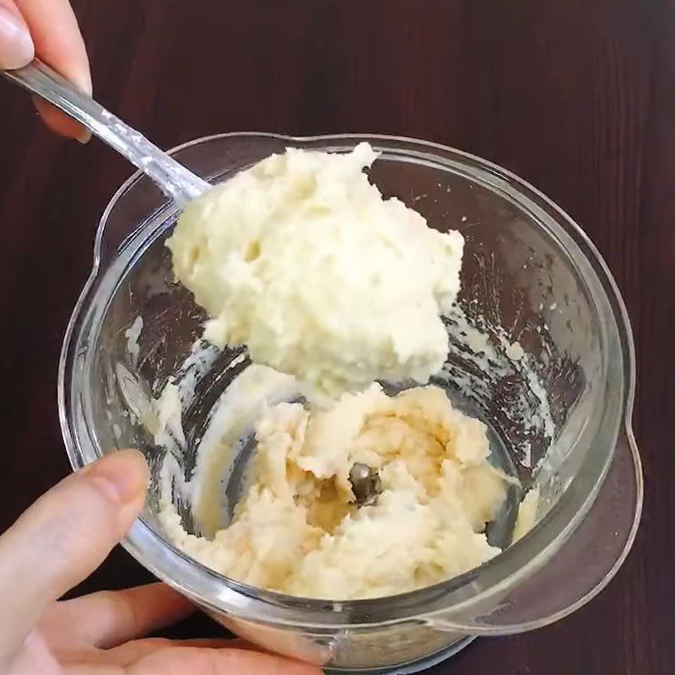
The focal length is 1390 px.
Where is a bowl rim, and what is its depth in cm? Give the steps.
Pixel: (357, 608)
Edge pixels: (142, 562), (614, 288)
Apparent span = √((614 - 142)² + (562 - 288)²) = 546 px
Real span ≈ 15.2 cm
Distance from the camera = focal length × real span / apparent span = 1390 × 15.2 / 546 = 38.7 cm
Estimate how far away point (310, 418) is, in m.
0.484
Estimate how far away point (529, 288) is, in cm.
46.1
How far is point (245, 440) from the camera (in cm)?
50.2
